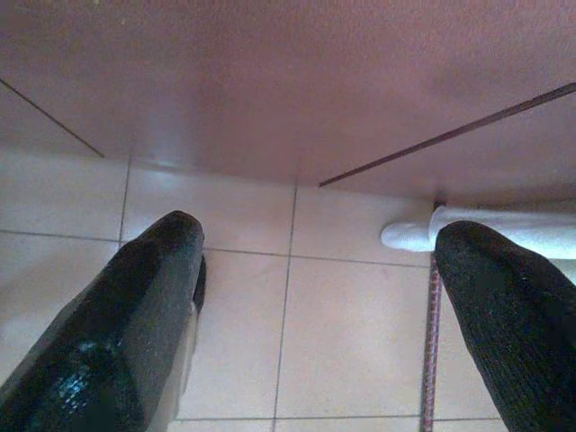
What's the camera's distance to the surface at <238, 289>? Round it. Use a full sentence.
The distance from the camera to the surface at <238, 289> comes out to 70 centimetres.
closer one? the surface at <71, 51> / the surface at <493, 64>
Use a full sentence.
Comparing the surface at <71, 51> and the surface at <493, 64>, the smaller distance from the camera belongs to the surface at <493, 64>.
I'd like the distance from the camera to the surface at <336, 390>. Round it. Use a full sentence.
The surface at <336, 390> appears at a camera distance of 72 centimetres.
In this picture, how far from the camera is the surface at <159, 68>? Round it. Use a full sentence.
Seen from the camera, the surface at <159, 68> lies at a depth of 22 centimetres.
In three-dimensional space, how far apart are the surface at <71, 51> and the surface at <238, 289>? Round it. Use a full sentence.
The estimated distance from the surface at <238, 289> to the surface at <71, 51> is 54 centimetres.
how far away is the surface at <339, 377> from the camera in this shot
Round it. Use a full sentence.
Looking through the camera, the surface at <339, 377> is about 73 centimetres away.
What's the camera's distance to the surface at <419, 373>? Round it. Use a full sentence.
The camera is separated from the surface at <419, 373> by 76 centimetres.
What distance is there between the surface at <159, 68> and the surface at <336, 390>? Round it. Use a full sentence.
From the surface at <159, 68> to the surface at <336, 390> it is 69 centimetres.
